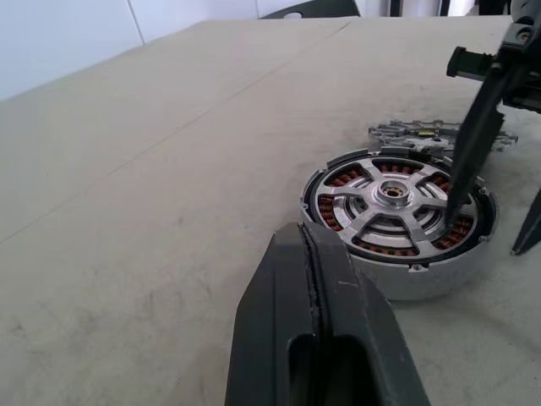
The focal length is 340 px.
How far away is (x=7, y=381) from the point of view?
143 millimetres

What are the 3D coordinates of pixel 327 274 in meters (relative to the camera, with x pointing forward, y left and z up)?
(0.069, -0.012, -0.014)

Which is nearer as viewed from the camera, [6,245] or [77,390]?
[77,390]

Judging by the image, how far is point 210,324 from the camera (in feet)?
0.506

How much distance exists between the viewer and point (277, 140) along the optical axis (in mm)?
279

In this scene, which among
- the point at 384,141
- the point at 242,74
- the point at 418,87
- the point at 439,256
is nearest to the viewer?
the point at 439,256

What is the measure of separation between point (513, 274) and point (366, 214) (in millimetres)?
75

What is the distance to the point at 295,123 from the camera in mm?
299

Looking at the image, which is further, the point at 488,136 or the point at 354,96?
the point at 354,96

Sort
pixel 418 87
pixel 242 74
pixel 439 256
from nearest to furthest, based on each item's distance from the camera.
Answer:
pixel 439 256 → pixel 418 87 → pixel 242 74

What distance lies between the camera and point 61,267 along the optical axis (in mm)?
196

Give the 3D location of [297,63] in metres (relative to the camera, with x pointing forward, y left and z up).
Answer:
(0.446, -0.035, 0.193)

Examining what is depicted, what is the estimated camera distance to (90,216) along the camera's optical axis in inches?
9.13

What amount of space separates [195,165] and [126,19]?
1.877 ft

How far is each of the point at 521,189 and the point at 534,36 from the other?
97 millimetres

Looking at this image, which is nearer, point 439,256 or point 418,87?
point 439,256

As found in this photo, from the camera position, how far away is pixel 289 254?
0.245ft

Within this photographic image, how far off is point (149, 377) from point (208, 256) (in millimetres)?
68

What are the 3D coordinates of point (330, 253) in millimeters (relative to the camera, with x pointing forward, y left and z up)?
(75, -14, -11)

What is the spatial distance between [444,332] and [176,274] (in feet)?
0.434

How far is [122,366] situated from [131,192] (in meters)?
0.139

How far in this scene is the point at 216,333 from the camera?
150 mm

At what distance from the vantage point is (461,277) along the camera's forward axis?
0.138 meters
